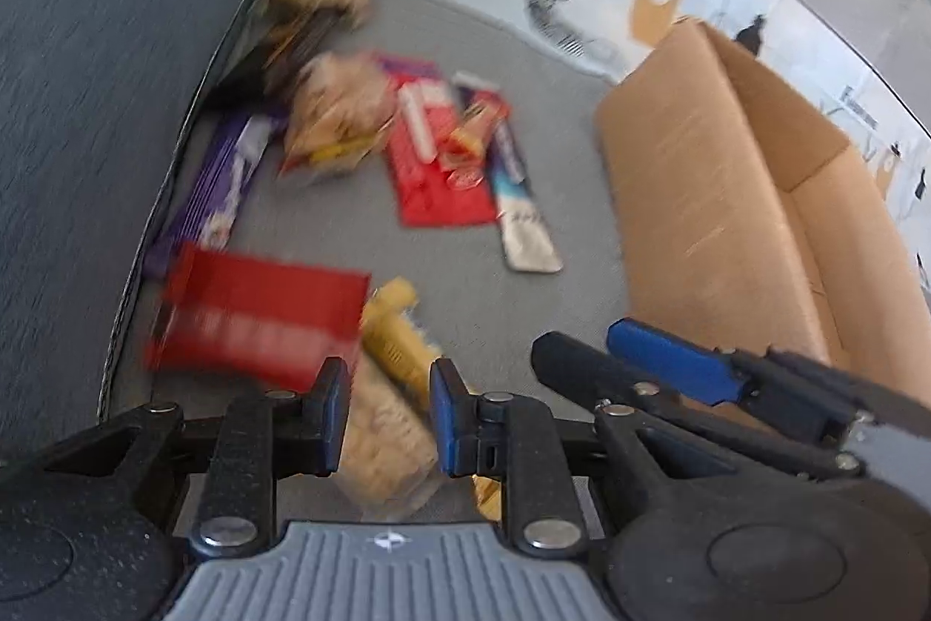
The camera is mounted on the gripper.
> How long is the small red packet located at (264, 319) please? Use cm. No need to be exact. Number only.
8
